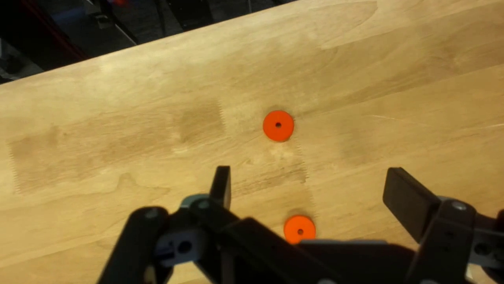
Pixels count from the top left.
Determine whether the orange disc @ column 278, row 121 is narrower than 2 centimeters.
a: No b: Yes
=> a
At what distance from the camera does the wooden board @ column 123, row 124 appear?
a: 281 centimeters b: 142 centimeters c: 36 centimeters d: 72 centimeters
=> c
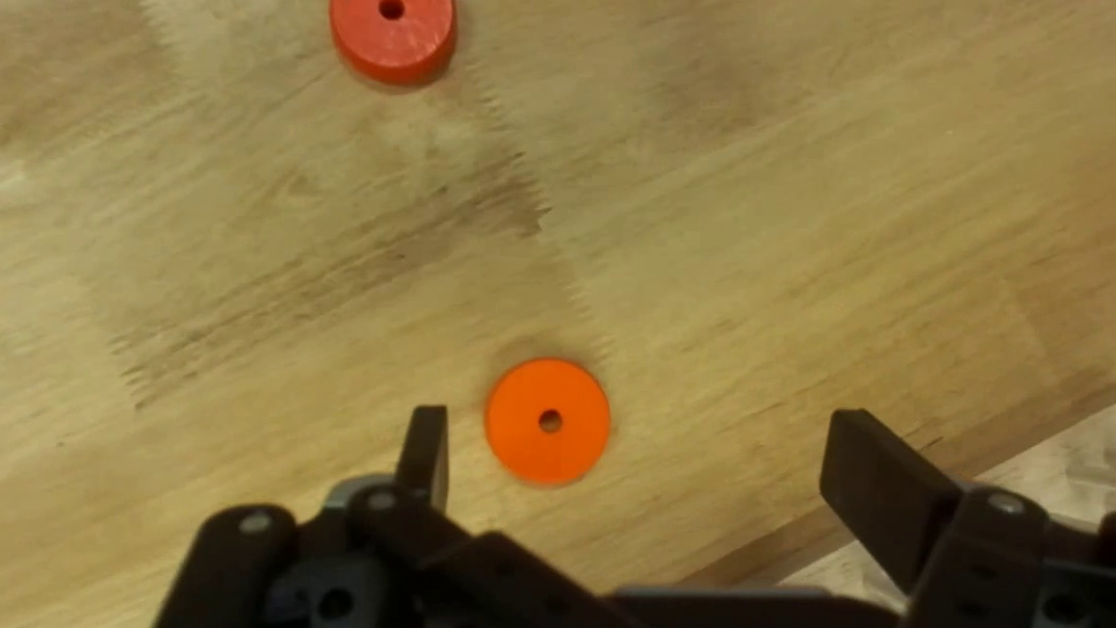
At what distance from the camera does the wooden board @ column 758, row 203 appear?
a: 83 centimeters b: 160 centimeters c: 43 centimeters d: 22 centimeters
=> d
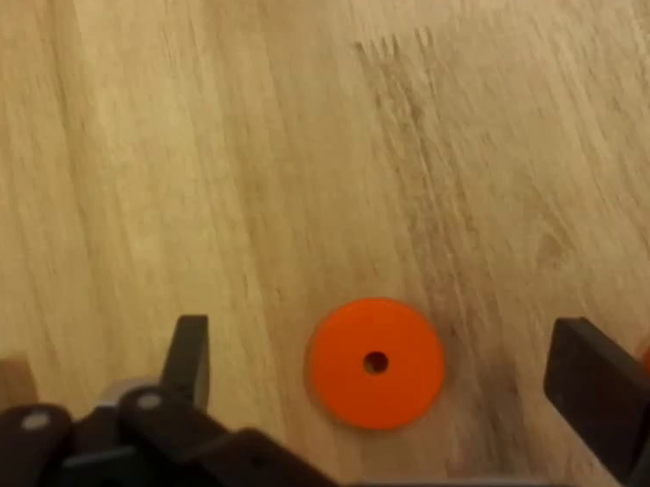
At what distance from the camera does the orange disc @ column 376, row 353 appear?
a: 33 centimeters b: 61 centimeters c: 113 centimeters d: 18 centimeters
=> d
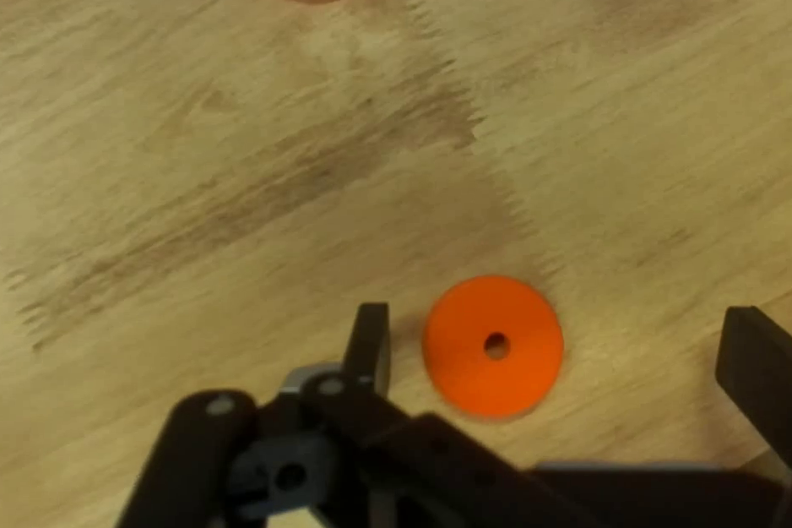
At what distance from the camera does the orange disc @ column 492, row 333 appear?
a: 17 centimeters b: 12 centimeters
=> a
